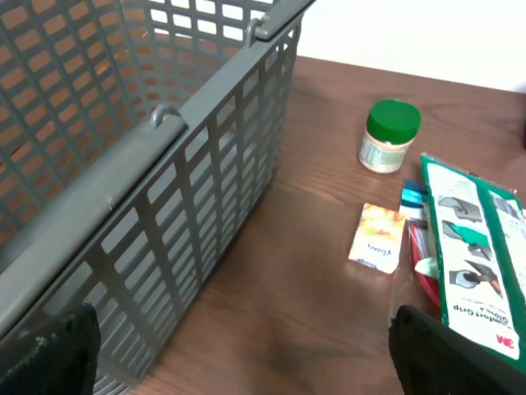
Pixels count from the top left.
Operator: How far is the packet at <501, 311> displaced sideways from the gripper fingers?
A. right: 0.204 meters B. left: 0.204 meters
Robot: A
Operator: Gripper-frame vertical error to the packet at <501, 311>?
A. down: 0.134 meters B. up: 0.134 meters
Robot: A
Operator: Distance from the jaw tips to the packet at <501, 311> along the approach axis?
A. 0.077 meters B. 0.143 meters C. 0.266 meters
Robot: B
